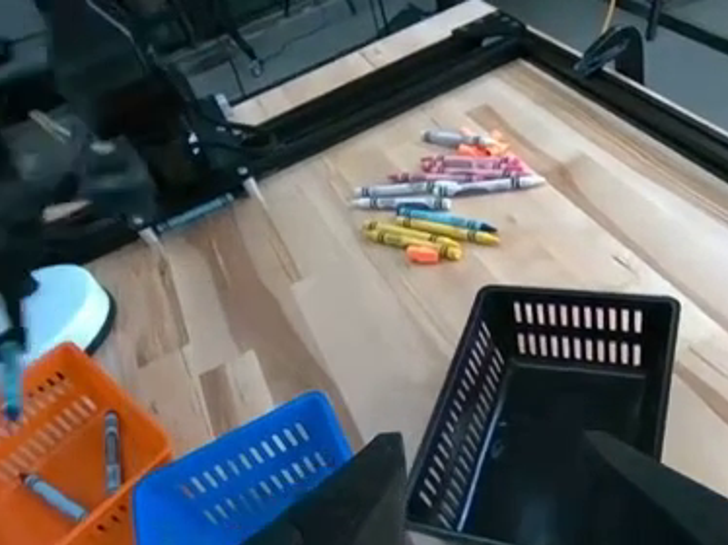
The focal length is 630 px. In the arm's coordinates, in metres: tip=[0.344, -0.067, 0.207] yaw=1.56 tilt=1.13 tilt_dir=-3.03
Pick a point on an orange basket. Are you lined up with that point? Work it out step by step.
Orange basket: pixel (30, 468)
Spot straight below the gripper: below the picture
Error right in the picture ≈ -0.354 m
Error up in the picture ≈ 0.175 m
Picture right, in the arm's axes = (cos(yaw), sin(yaw)) = (cos(1.56), sin(1.56)) = (0.011, 1.000)
Picture up, in the arm's axes = (-sin(yaw), cos(yaw)) = (-1.000, 0.011)
Move = error right · picture right + error up · picture up = -0.354 · (0.011, 1.000) + 0.175 · (-1.000, 0.011) = (-0.179, -0.352) m
New position = tip + move = (0.344, -0.067) + (-0.179, -0.352) = (0.165, -0.419) m
Distance to move = √((-0.179)² + (-0.352)²) = 0.395 m
Lined up (within 0.02 m)? 0.395 ≥ 0.02, so no
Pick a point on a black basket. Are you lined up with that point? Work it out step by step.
Black basket: pixel (555, 419)
Spot straight below the gripper: below the picture
Error right in the picture ≈ 0.005 m
Error up in the picture ≈ 0.160 m
Picture right, in the arm's axes = (cos(yaw), sin(yaw)) = (cos(1.56), sin(1.56)) = (0.011, 1.000)
Picture up, in the arm's axes = (-sin(yaw), cos(yaw)) = (-1.000, 0.011)
Move = error right · picture right + error up · picture up = 0.005 · (0.011, 1.000) + 0.160 · (-1.000, 0.011) = (-0.160, 0.007) m
New position = tip + move = (0.344, -0.067) + (-0.160, 0.007) = (0.184, -0.060) m
Distance to move = √((-0.160)² + 0.007²) = 0.160 m
Lined up (within 0.02 m)? 0.160 ≥ 0.02, so no
